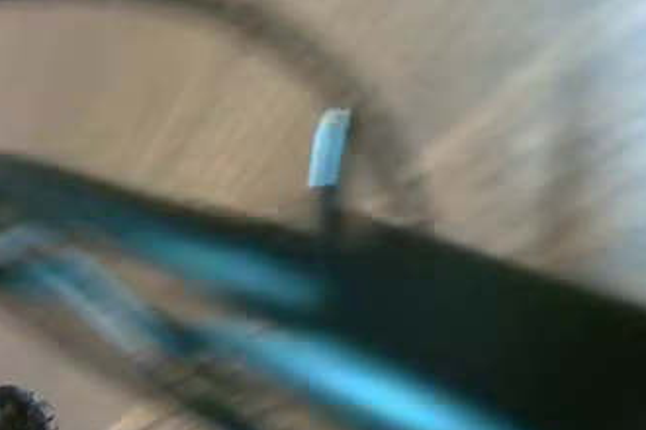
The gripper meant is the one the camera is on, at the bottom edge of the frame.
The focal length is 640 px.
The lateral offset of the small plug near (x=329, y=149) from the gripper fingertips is 14 millimeters left.
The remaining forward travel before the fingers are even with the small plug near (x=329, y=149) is 140 millimeters.
